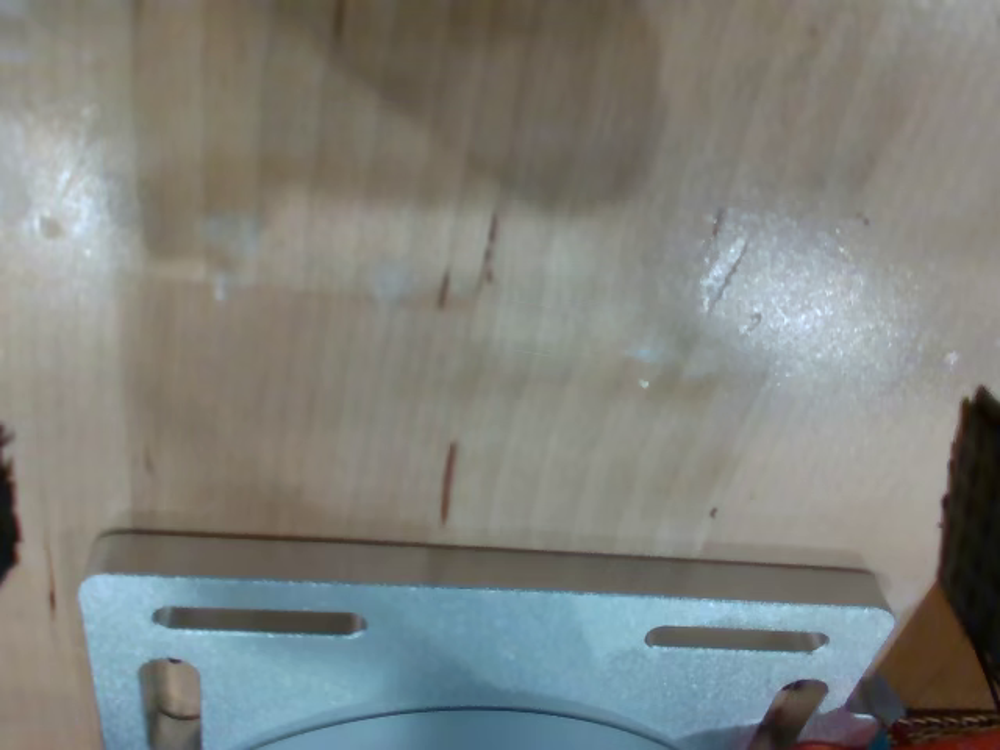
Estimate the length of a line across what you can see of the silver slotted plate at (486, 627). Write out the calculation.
Real size: about 10.9 cm
Edge pixels: (86, 639), (885, 639)
Apparent size = 885 - 86 = 799 px
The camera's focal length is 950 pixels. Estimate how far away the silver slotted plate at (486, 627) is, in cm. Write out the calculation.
Depth = focal length * real size / apparent size = 950 * 10.9 / 799 = 13.0 cm
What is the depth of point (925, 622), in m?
0.15
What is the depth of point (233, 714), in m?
0.14
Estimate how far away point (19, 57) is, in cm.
8.7
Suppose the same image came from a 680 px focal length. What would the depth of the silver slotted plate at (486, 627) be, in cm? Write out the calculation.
Depth = focal length * real size / apparent size = 680 * 10.9 / 799 = 9.3 cm
